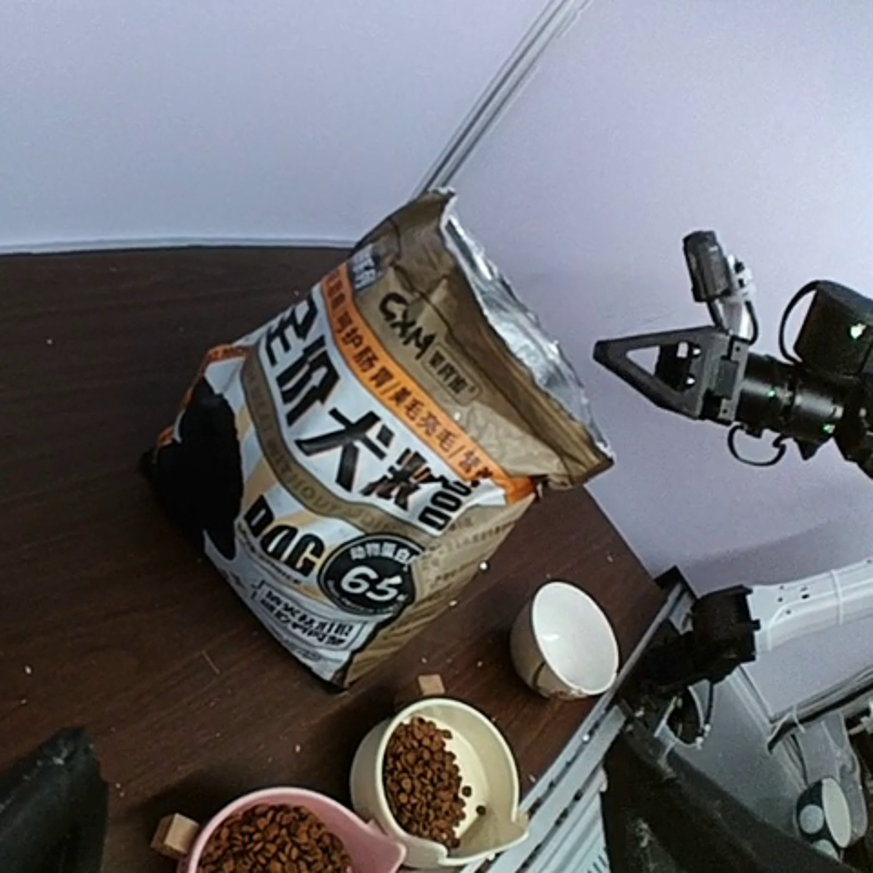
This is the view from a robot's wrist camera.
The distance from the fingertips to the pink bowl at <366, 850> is 31.0 centimetres.
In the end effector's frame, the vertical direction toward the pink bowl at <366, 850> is down.
